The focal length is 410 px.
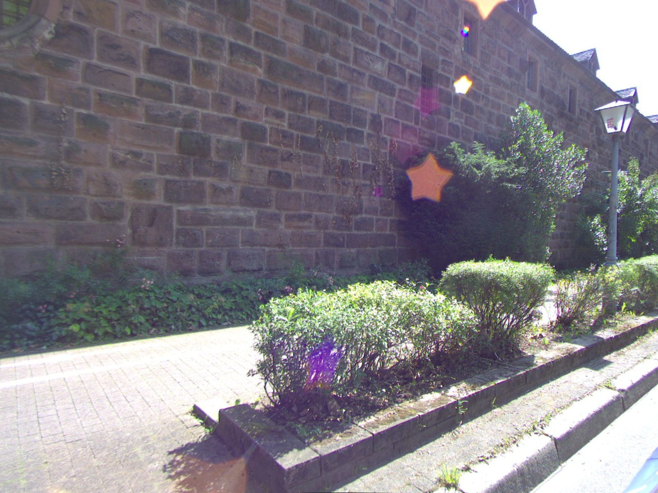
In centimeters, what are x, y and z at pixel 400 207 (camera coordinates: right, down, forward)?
(188, -97, 1052)

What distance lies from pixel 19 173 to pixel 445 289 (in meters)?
5.74

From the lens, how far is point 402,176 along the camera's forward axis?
10.1m

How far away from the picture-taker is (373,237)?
392 inches

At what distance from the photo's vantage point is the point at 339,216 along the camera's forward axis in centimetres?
929

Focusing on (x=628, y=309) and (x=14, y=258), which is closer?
(x=14, y=258)

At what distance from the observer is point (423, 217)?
33.3ft

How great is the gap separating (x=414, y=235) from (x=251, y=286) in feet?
17.6

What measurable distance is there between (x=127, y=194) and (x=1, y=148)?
1.59 m

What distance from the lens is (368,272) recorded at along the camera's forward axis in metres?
9.74

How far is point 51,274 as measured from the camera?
587cm

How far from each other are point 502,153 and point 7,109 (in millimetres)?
10706

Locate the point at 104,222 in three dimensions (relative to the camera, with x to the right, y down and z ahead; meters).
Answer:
(-3.41, -0.35, 6.37)

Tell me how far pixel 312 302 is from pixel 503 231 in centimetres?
622

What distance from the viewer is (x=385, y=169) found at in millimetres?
10094

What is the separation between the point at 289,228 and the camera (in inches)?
333

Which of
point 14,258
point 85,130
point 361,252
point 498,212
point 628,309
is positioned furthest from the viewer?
point 498,212

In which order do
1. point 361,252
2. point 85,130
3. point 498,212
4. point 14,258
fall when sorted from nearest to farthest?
point 14,258, point 85,130, point 361,252, point 498,212

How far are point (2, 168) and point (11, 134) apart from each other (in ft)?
1.49

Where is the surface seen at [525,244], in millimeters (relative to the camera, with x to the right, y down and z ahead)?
(5599, -44, 11378)

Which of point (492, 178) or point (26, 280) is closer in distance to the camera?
point (26, 280)

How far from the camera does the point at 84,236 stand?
620cm
